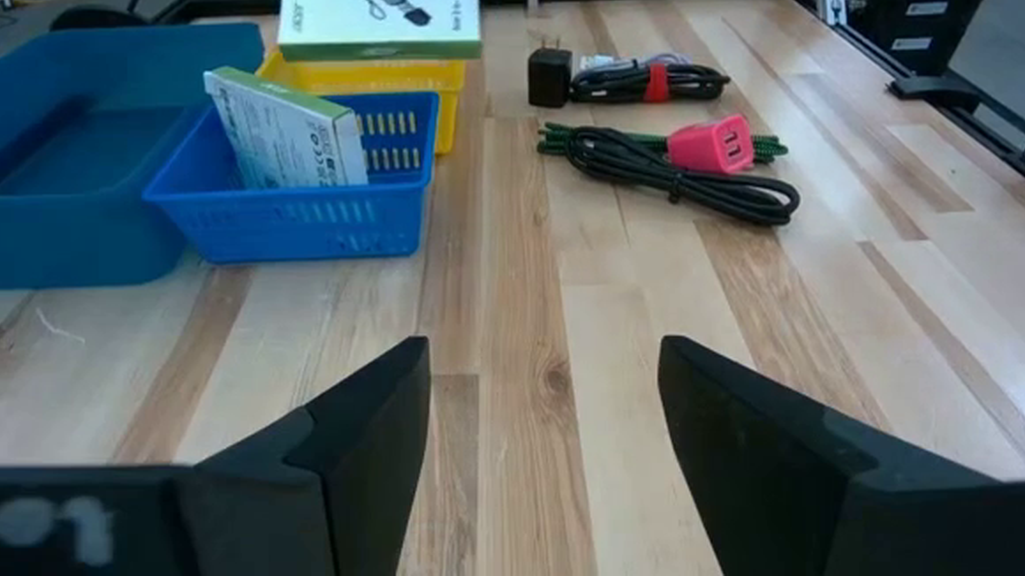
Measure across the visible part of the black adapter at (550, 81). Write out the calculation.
Real size ~ 4.6 cm
Edge pixels: (550, 48), (550, 106)
Size in the image = 106 - 48 = 58 px
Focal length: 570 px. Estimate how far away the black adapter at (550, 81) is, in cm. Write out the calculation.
Distance = focal length * real size / size in the image = 570 * 4.6 / 58 = 45.2 cm
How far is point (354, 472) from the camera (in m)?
0.067
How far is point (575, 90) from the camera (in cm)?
48.7
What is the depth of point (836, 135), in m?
0.436
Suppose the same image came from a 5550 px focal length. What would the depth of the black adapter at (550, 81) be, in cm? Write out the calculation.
Distance = focal length * real size / size in the image = 5550 * 4.6 / 58 = 440.2 cm
